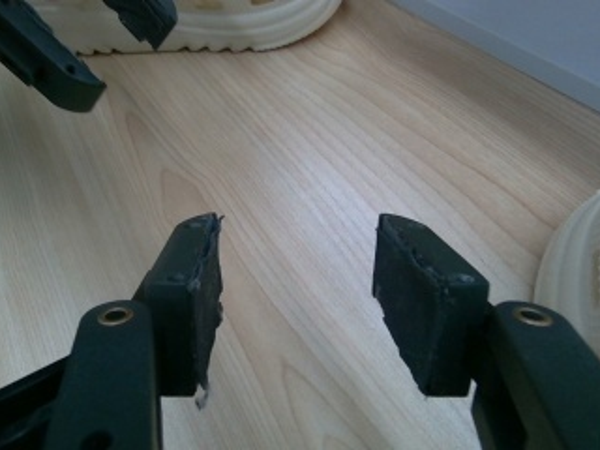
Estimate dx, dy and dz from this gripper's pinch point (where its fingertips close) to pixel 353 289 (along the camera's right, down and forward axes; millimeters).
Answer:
(24, 20, 67)

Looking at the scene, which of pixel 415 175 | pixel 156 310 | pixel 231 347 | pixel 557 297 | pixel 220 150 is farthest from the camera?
pixel 220 150

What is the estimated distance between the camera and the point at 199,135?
0.235 meters

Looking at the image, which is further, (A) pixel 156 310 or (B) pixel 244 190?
(B) pixel 244 190

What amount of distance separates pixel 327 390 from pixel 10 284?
175 millimetres

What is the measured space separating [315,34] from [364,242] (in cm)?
15.1

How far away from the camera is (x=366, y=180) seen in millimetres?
205

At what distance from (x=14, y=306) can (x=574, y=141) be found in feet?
0.945

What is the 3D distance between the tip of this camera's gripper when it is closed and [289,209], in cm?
9.2

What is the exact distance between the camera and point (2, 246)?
21.7 cm

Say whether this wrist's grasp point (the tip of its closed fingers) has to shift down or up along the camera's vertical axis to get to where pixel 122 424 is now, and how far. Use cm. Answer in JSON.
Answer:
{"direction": "down", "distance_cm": 1.6}

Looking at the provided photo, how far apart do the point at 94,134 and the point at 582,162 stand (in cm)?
26.5

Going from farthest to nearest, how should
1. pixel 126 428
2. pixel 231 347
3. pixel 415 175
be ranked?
pixel 415 175 > pixel 231 347 > pixel 126 428

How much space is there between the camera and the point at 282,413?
16.0cm

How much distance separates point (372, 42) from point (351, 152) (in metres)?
0.084

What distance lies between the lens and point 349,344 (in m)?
0.170

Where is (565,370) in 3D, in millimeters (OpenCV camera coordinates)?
(38, 21, 62)

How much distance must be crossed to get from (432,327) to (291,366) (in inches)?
4.00

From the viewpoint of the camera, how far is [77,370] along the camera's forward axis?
0.186 ft

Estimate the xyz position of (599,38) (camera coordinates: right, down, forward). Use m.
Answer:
(0.149, -0.093, 0.216)

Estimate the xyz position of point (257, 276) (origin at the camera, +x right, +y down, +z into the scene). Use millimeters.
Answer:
(-20, 24, 189)

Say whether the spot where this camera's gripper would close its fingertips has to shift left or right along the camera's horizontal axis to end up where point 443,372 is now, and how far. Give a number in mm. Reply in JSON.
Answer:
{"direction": "right", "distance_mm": 29}

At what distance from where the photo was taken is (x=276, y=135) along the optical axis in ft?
0.744

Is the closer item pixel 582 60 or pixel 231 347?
pixel 231 347

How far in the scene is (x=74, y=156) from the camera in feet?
0.792

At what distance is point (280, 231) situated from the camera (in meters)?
0.198

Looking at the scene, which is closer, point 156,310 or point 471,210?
point 156,310
